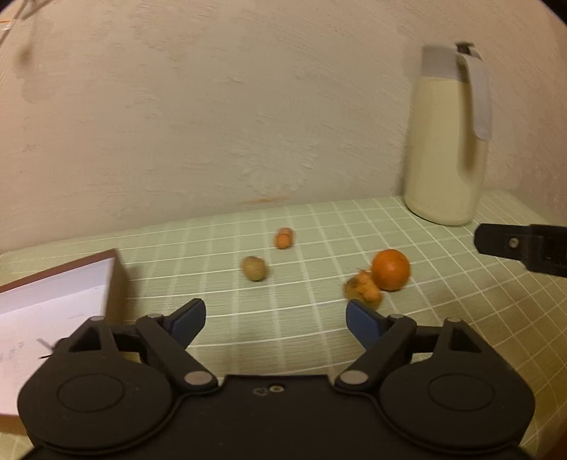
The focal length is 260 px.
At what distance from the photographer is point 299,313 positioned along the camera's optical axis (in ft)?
0.774

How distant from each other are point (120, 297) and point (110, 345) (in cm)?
21.0

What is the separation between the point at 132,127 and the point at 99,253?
205 millimetres

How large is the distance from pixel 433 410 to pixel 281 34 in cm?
42.2

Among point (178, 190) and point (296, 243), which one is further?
point (178, 190)

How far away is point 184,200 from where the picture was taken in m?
0.417

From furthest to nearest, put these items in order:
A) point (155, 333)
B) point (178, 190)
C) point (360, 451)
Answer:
1. point (178, 190)
2. point (155, 333)
3. point (360, 451)

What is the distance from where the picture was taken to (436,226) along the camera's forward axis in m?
0.340

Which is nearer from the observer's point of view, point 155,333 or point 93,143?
point 155,333

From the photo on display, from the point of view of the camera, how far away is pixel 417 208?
361 millimetres

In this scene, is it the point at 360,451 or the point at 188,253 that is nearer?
the point at 360,451

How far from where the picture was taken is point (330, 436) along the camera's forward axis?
42 mm

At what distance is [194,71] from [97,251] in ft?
1.015

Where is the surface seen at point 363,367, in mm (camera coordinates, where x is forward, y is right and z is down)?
(64, 24, 35)

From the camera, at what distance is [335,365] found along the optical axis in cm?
18.6

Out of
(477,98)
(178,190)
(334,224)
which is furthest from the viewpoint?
(178,190)

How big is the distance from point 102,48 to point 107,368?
1.479 ft

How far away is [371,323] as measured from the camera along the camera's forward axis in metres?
0.111

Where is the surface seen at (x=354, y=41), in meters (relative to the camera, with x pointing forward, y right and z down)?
(0.307, 0.116, -0.303)

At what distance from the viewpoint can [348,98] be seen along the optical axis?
1.176 ft

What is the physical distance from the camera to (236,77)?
0.327 metres

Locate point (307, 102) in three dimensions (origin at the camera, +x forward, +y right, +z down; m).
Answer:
(0.357, 0.044, -0.207)

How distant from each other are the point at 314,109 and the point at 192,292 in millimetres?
308
